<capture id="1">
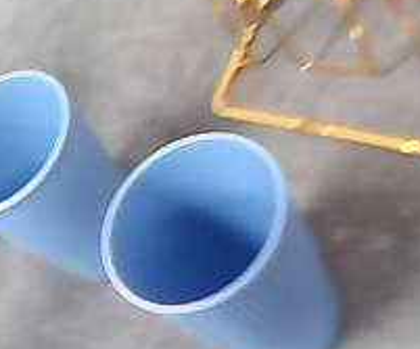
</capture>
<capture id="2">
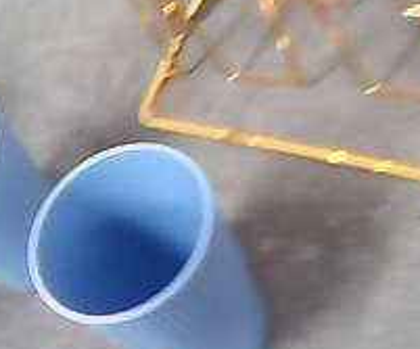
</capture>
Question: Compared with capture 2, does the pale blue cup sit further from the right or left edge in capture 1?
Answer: Left.

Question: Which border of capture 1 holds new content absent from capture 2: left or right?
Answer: Left.

